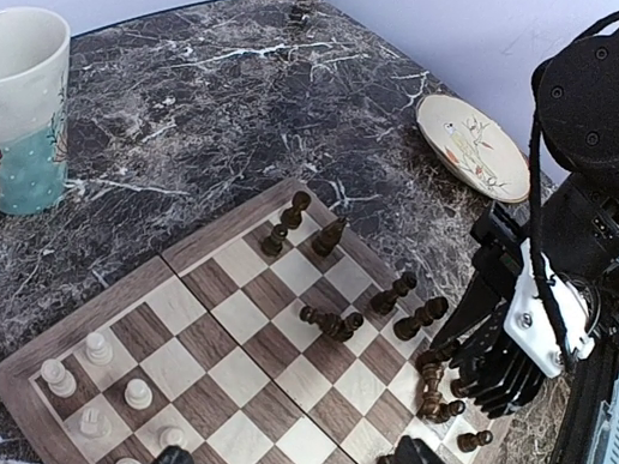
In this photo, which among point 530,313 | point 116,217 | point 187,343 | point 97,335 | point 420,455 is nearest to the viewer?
point 420,455

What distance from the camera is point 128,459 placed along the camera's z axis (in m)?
0.19

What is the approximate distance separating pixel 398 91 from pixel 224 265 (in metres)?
0.42

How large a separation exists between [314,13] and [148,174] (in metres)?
0.47

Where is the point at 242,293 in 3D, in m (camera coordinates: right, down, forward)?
(-0.046, 0.042, 0.279)

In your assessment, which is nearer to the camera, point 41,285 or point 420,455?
point 420,455

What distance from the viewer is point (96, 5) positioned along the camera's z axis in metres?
0.43

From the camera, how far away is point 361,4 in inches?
29.48

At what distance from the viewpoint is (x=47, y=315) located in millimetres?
240

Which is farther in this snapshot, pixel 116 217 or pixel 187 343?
pixel 116 217

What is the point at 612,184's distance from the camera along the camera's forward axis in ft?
0.48

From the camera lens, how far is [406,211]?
1.402 ft

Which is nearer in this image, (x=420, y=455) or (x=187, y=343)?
(x=420, y=455)

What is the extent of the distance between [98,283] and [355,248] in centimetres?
20.3

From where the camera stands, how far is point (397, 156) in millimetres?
479

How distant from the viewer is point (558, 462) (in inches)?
12.43

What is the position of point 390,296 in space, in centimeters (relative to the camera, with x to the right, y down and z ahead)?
(6.0, 4.8, 29.9)

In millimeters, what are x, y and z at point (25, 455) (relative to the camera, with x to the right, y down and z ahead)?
(-174, 137, 185)

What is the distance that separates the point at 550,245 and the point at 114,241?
0.976ft

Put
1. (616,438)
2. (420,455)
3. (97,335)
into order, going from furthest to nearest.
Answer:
1. (616,438)
2. (97,335)
3. (420,455)

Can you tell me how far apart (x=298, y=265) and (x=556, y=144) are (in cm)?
20.6

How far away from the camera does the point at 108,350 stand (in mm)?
214

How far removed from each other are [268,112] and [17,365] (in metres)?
0.35
